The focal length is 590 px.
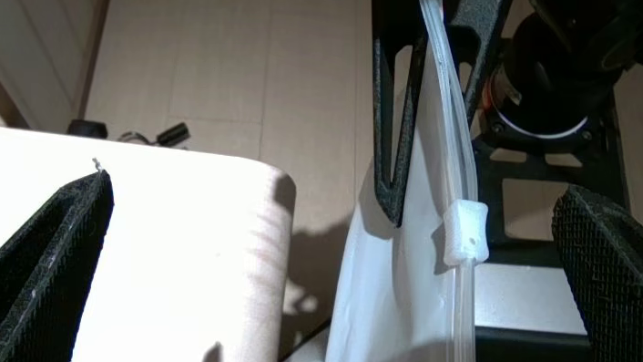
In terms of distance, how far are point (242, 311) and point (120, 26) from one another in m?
1.12

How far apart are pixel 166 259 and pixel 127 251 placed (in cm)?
2.4

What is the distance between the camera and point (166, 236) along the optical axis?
36.0 centimetres

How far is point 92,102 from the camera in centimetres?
123.1

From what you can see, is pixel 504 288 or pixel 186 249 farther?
pixel 504 288

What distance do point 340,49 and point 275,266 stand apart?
1.05 m

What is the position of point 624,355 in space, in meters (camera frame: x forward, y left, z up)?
(0.095, -0.048, -0.027)

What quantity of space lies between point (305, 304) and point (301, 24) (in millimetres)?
645

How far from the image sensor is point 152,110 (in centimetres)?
124.3

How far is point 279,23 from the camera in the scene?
1.37 m

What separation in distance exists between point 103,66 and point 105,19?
0.12 m

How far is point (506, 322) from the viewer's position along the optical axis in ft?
1.48

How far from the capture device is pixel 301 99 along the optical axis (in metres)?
1.29

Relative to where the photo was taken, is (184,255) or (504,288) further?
(504,288)

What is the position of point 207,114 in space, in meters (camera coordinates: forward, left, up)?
(1.254, 0.241, 0.139)

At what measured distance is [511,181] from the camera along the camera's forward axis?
0.51 m

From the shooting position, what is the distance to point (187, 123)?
1238 mm

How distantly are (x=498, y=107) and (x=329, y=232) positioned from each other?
700 millimetres

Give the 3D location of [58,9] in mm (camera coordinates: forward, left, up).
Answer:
(1053, 468, 305)

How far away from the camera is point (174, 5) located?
4.439 feet
